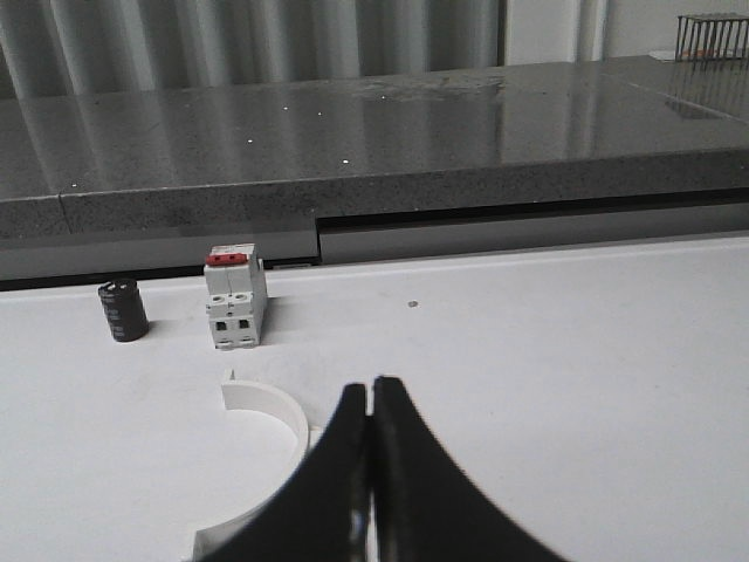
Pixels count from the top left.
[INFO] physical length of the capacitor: 5.3 cm.
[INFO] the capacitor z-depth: 47.2 cm.
